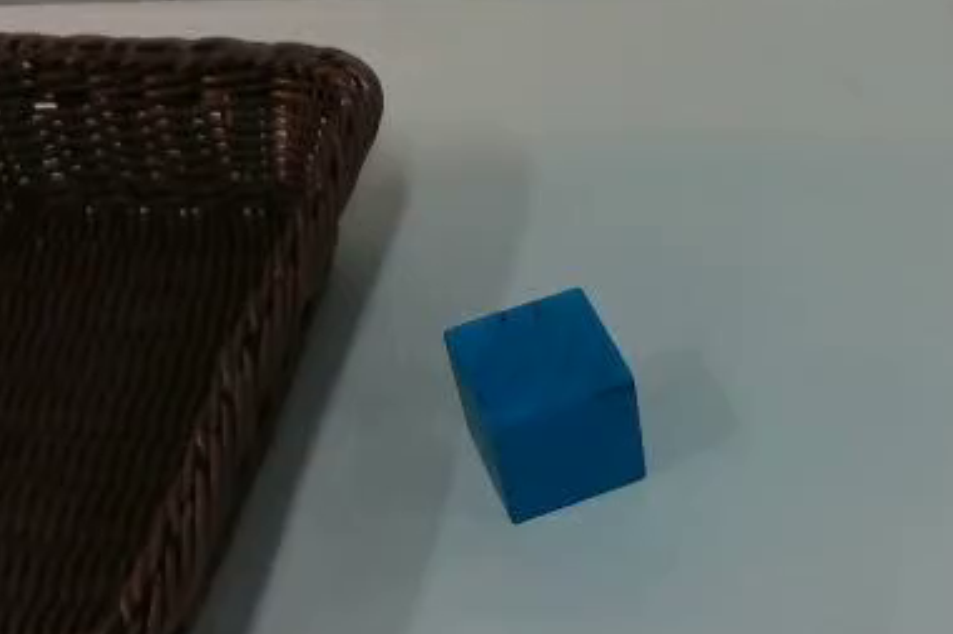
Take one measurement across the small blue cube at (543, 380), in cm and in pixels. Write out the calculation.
Physical span ~ 6.8 cm
Edge pixels: (518, 305), (583, 500)
Span in the image = sqrt((583 - 518)**2 + (500 - 305)**2) = 206 px
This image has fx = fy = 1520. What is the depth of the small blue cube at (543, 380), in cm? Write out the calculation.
Depth = focal length * physical span / span in the image = 1520 * 6.8 / 206 = 50.2 cm
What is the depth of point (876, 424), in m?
0.530
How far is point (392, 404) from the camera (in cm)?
54.9
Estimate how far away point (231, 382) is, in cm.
47.1
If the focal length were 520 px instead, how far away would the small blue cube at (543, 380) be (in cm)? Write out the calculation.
Depth = focal length * physical span / span in the image = 520 * 6.8 / 206 = 17.2 cm
